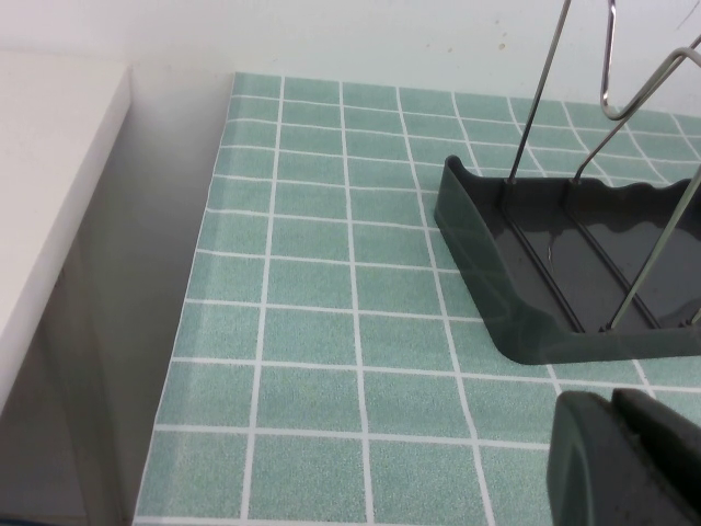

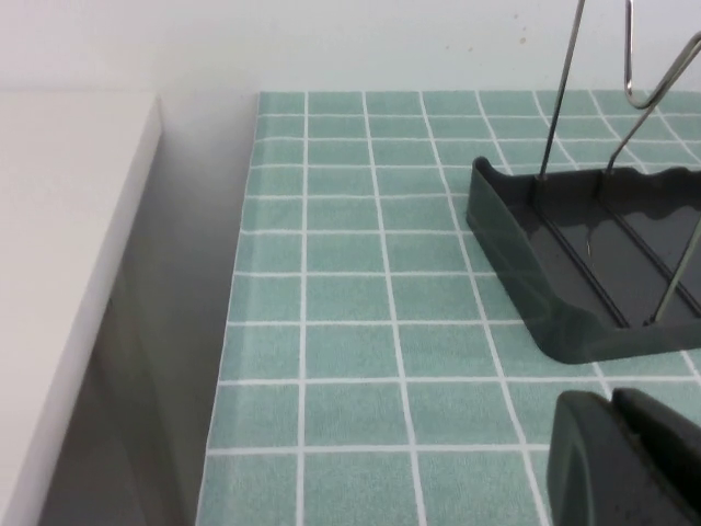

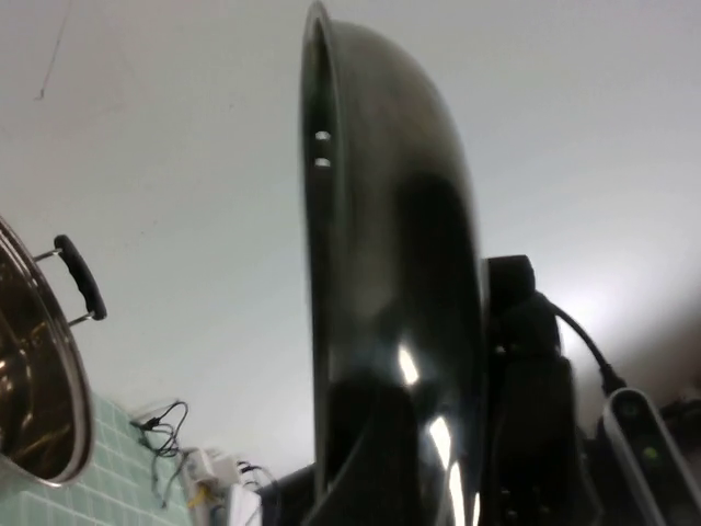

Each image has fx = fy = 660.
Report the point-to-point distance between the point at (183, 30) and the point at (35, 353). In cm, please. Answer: 26.7 cm.
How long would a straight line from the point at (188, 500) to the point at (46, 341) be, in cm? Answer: 72.1 cm.
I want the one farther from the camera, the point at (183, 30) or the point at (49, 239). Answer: The point at (49, 239).
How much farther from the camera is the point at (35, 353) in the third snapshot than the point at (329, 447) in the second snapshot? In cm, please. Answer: 19.4 cm.
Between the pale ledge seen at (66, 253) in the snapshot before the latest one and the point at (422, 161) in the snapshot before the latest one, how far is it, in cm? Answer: 26.7 cm.
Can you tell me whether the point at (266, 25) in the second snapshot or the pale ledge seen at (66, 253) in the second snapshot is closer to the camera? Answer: The pale ledge seen at (66, 253) in the second snapshot.
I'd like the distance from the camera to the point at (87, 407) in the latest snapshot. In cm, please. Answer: 48.9 cm.
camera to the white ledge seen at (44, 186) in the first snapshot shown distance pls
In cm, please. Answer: 43.6 cm.
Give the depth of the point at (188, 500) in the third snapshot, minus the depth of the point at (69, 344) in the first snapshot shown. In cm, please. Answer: 39.7 cm.
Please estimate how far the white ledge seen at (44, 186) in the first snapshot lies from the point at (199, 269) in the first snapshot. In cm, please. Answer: 13.6 cm.
